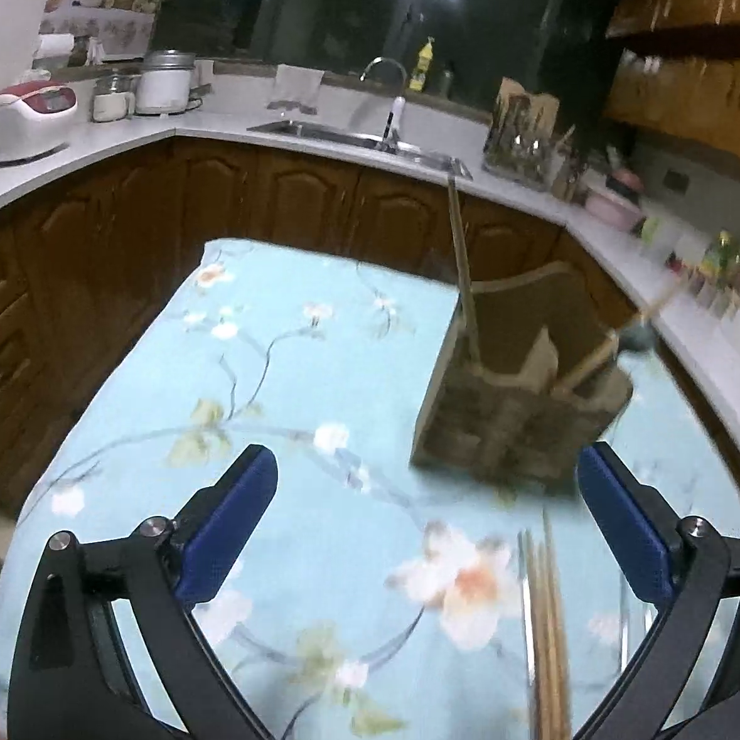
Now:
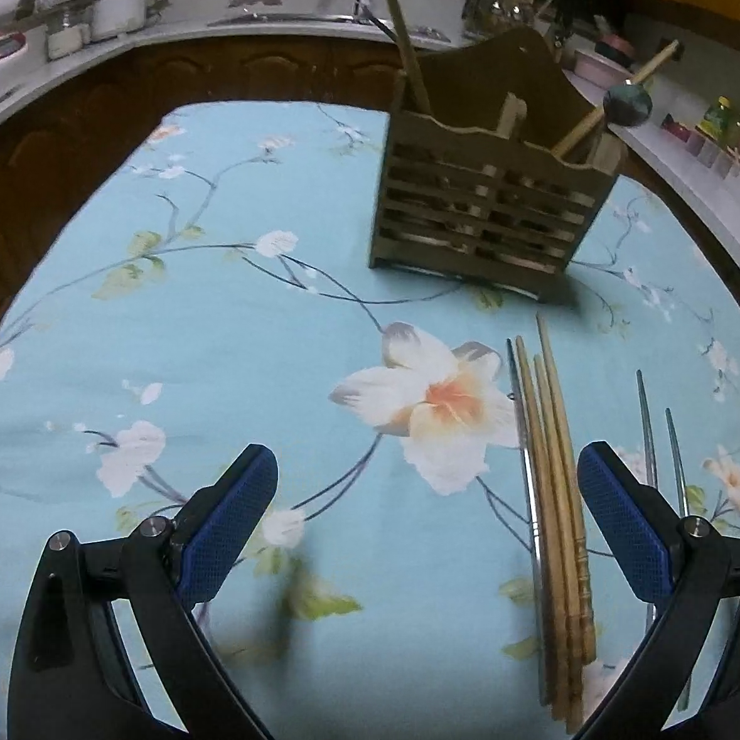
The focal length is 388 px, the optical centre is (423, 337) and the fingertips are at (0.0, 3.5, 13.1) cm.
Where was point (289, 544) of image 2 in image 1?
[356, 684]
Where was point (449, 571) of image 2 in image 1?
[468, 703]
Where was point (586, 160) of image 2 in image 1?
[597, 391]
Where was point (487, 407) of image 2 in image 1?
[500, 588]
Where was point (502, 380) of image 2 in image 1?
[512, 567]
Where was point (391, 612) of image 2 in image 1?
[426, 730]
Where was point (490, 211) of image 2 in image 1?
[515, 437]
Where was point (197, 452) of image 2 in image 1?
[281, 616]
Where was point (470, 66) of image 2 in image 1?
[512, 305]
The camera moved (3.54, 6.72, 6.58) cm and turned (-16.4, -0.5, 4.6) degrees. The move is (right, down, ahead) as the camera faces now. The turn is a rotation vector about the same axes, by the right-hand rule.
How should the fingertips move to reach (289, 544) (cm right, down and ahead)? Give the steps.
Same point in image 1: (356, 684)
Lens distortion: large, but it has little effect on this depth
Without the rotation = (356, 684) rotated by (16.4, 0.5, -4.6) degrees = (390, 524)
Disparity in x = 390 − 289 = 101 px
Pixels from centre = 390 − 423 = -33 px
Depth = (focal length × move right − pixels from centre × move ahead) ÷ disparity = (388 × 3.54 − (-33) × 6.58) ÷ 101 = (1373.52 − (-217.14)) ÷ 101 = 1590.66 ÷ 101 = 15.7 cm
Right of the camera ≈ -6.4 cm
Down from the camera ≈ 9.8 cm
Offset = (right, down, depth) − fingertips = (-6.4, 9.8, 15.7) − (0.0, 3.5, 13.1) = (-6.4, 6.3, 2.6) cm
Is that point where the fingertips would close? no
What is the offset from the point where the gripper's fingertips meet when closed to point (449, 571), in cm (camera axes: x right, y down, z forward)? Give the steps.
Same point in image 1: (468, 703)
Lens distortion: too large to triangulate
Depth by eye ≈ 15.6 cm
Right of the camera ≈ 1.2 cm
Down from the camera ≈ 10.8 cm
Offset = (right, down, depth) − fingertips = (1.2, 10.8, 15.6) − (0.0, 3.5, 13.1) = (1.2, 7.3, 2.5) cm
Is that point where the fingertips would close? no
